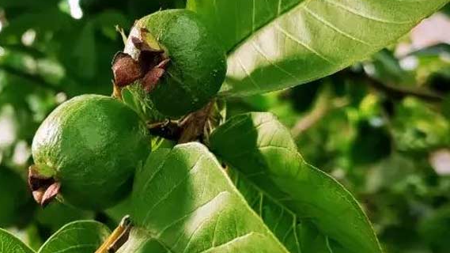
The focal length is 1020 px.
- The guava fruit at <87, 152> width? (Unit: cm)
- 2.7 centimeters
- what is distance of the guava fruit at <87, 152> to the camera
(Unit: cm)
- 24.2 centimeters
